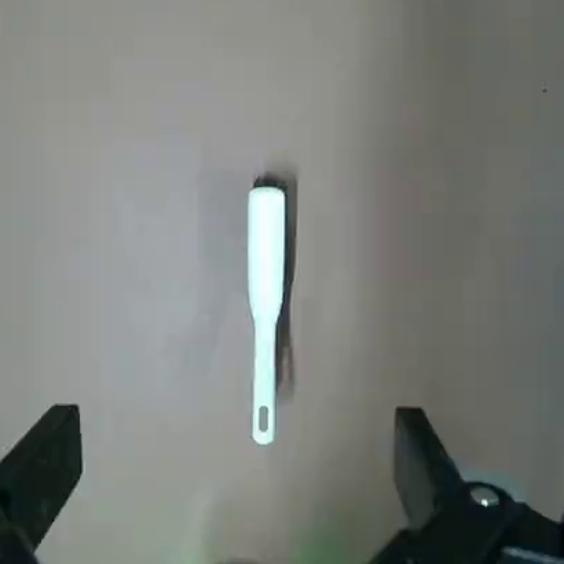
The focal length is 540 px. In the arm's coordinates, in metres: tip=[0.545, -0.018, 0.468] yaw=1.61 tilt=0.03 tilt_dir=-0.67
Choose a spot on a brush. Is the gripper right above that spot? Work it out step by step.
Brush: pixel (264, 304)
Where the gripper would land: (275, 231)
Gap right in the image: about -0.013 m
Gap up in the image: about -0.080 m
Image right, in the arm's axes = (cos(yaw), sin(yaw)) = (cos(1.61), sin(1.61)) = (-0.039, 0.999)
Image up, in the arm's axes = (-sin(yaw), cos(yaw)) = (-0.999, -0.039)
Move = gap right * image right + gap up * image up = -0.013 * (-0.039, 0.999) + (-0.080) * (-0.999, -0.039) = (0.080, -0.010) m
Target = tip + move = (0.545, -0.018) + (0.080, -0.010) = (0.625, -0.028) m
Length of the move = sqrt(0.080^2 + (-0.010)^2) = 0.081 m
Lined up (within 0.02 m)? 0.081 >= 0.02, so no
